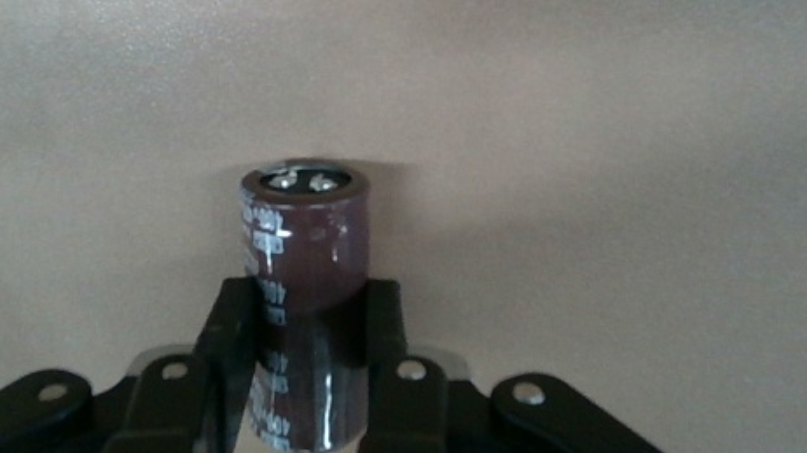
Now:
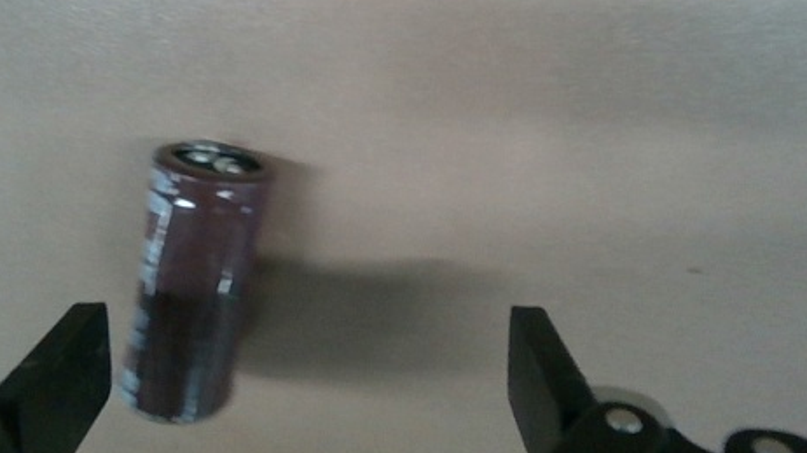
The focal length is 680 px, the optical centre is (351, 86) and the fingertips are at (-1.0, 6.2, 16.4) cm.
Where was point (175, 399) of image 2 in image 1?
[313, 431]
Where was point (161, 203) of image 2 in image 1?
[264, 239]
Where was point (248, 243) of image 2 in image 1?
[359, 262]
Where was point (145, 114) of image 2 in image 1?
[223, 142]
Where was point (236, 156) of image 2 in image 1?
[326, 171]
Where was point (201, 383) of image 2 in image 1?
[332, 409]
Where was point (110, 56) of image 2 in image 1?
[177, 90]
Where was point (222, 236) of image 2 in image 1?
[329, 261]
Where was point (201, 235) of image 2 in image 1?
[308, 263]
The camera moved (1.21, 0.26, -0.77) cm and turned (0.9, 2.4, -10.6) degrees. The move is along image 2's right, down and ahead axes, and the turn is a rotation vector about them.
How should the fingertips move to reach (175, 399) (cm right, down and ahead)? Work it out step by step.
In image 1: (313, 431)
Lens distortion: small
With the camera's turn undone = (313, 431) rotated by (-0.9, -2.4, 10.6) degrees = (219, 431)
Parallax in x = 219 − 175 = 44 px
Pixels from centre = 219 − 351 = -132 px
Depth = (focal length × move right − pixels from centre × move ahead) ÷ parallax = (680 × 1.21 − (-132) × (-0.77)) ÷ 44 = (822.8 − 101.64) ÷ 44 = 721.16 ÷ 44 = 16.4 cm
Right of the camera = (x − centre x) × depth ÷ focal length = (175 − 351) × 16.4 ÷ 680 = -4.2 cm
Down from the camera = (y − centre y) × depth ÷ focal length = (399 − 86) × 16.4 ÷ 680 = 7.5 cm
From the fingertips = (right, down, depth) − fingertips = (-4.2, 7.5, 16.4) − (-1.0, 6.2, 16.4) = (-3.2, 1.3, 0.0) cm
Between the fingers? maybe
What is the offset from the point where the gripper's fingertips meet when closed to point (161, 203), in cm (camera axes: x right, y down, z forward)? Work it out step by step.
In image 1: (264, 239)
Lens distortion: small
With the camera's turn undone = (264, 239) rotated by (-0.9, -2.4, 10.6) degrees = (207, 230)
Parallax in x = 207 − 161 = 46 px
Pixels from centre = 207 − 351 = -144 px
Depth = (focal length × move right − pixels from centre × move ahead) ÷ parallax = (680 × 1.21 − (-144) × (-0.77)) ÷ 46 = (822.8 − 110.88) ÷ 46 = 711.92 ÷ 46 = 15.5 cm
Right of the camera = (x − centre x) × depth ÷ focal length = (161 − 351) × 15.5 ÷ 680 = -4.3 cm
Down from the camera = (y − centre y) × depth ÷ focal length = (203 − 86) × 15.5 ÷ 680 = 2.7 cm
From the fingertips = (right, down, depth) − fingertips = (-4.3, 2.7, 15.5) − (-1.0, 6.2, 16.4) = (-3.3, -3.5, -0.9) cm
Between the fingers? no
